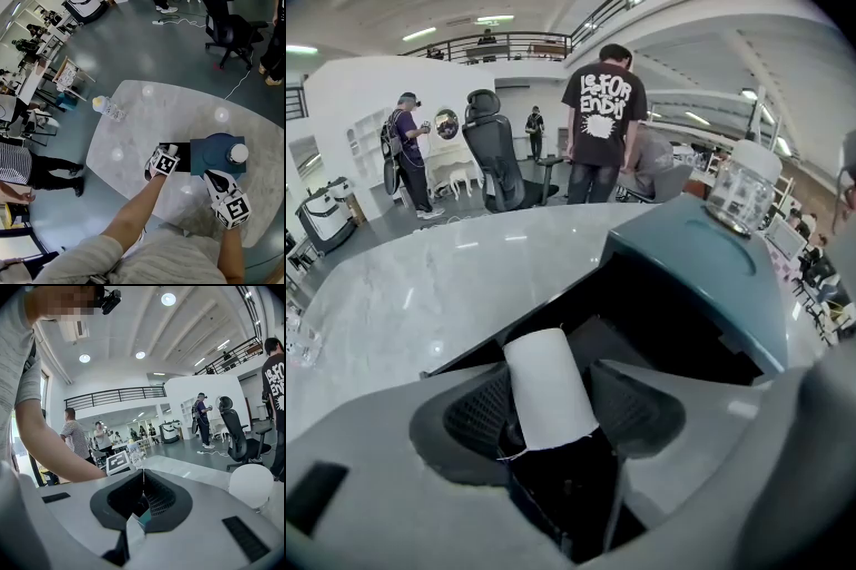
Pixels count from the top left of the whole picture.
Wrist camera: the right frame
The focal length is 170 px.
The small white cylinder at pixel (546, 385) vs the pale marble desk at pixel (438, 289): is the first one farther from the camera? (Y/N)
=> N
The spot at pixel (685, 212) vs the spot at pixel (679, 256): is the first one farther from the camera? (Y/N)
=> Y
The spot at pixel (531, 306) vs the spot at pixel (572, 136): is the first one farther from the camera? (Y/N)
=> N
